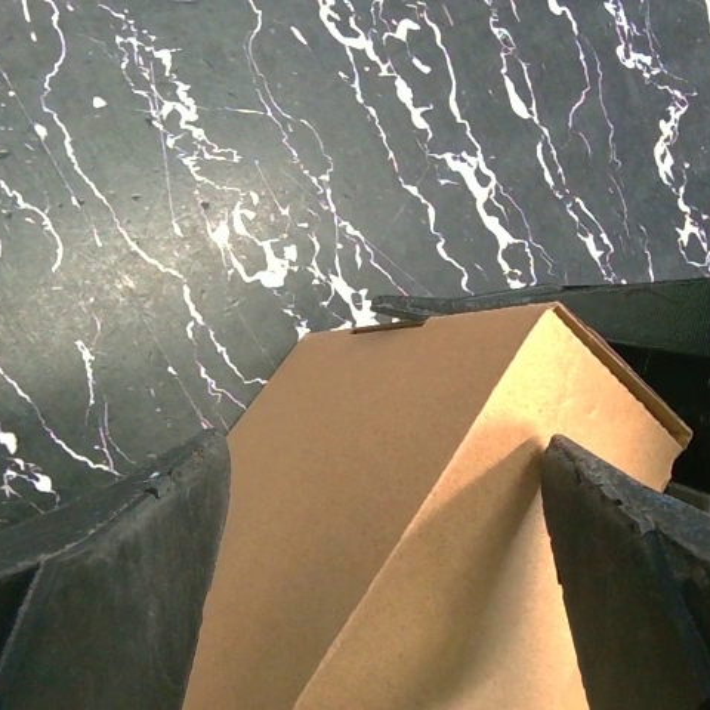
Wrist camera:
1. What is the distance that the fingertips are from the paper box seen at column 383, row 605, in mm?
approx. 37 millimetres
